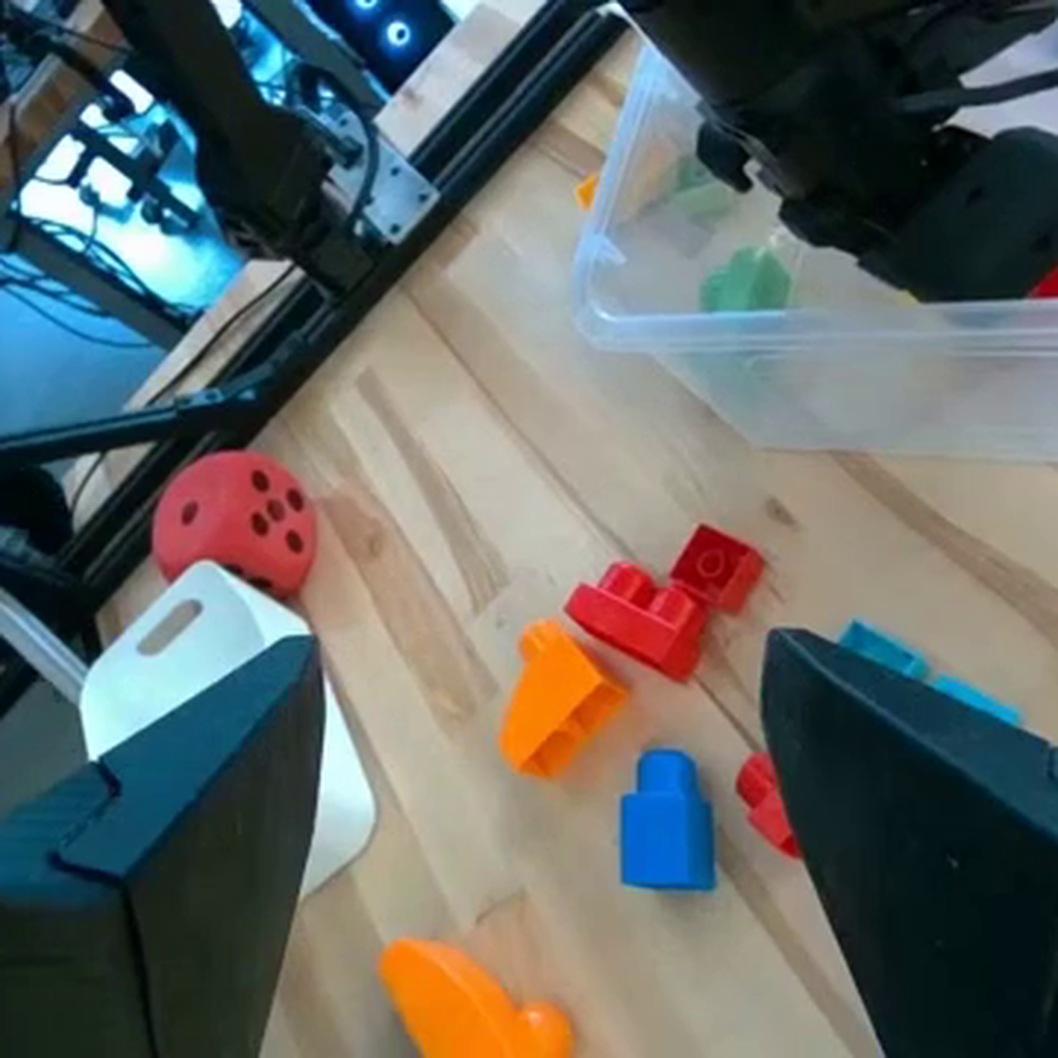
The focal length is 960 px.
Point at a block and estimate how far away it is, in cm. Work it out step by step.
Pixel: (668, 862)
Edge pixels: (668, 750), (668, 889)
Apparent size = 889 - 750 = 139 px
Physical size ~ 5.8 cm
Depth = focal length * physical size / apparent size = 960 * 5.8 / 139 = 40.1 cm
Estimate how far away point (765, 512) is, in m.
0.473
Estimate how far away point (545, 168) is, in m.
0.675
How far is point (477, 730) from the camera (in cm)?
52.6
